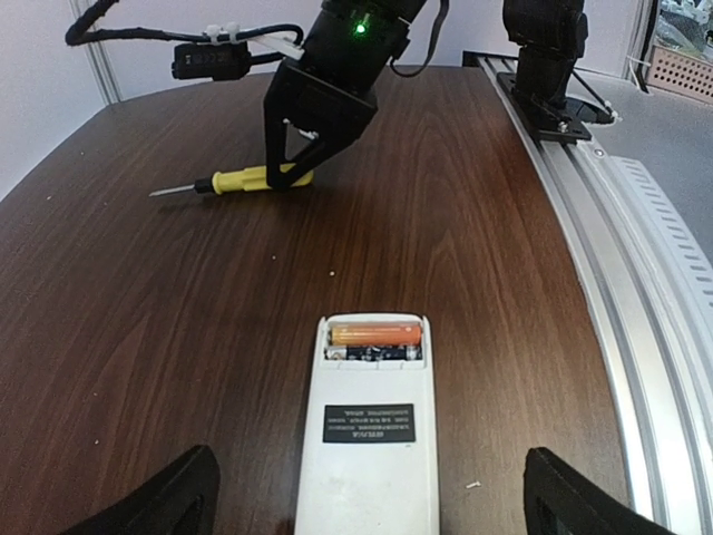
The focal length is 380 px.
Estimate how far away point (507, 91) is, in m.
0.405
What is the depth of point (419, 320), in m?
0.181
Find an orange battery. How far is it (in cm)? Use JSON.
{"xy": [374, 333], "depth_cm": 17.7}
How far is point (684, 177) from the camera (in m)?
0.285
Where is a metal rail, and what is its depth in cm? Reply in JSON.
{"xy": [635, 279], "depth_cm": 20.6}
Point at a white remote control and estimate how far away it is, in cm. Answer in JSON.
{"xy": [368, 446], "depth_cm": 13.7}
